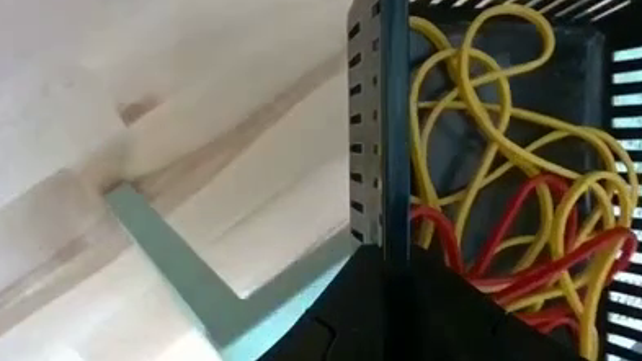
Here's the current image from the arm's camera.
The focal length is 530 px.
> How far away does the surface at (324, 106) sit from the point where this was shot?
0.34 m.
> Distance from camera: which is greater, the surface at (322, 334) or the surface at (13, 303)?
The surface at (13, 303).
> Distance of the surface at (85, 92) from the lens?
0.27 m.
